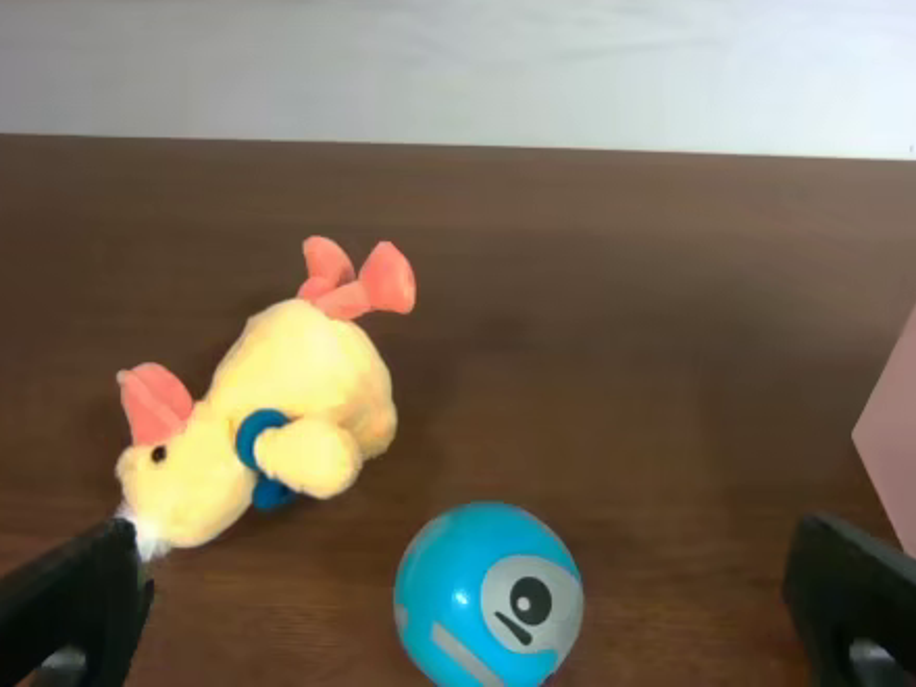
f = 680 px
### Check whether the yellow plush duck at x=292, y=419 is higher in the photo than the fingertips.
yes

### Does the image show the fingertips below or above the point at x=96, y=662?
above

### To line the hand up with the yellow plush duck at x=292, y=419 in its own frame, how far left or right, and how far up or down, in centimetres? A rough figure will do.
7 cm left / 8 cm down

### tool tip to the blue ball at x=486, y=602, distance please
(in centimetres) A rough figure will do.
10 cm

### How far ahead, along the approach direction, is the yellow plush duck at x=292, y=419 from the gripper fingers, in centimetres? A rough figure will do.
14 cm

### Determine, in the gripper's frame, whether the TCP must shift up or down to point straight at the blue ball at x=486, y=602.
down

